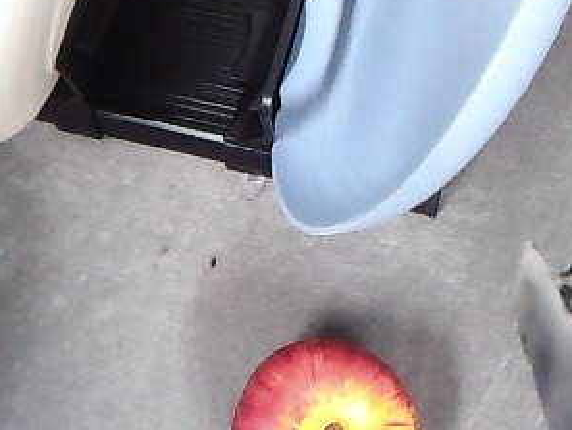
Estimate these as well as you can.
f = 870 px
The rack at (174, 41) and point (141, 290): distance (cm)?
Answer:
12.4 cm
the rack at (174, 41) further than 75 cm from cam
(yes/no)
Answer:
No
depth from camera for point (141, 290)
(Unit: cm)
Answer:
40.1 cm
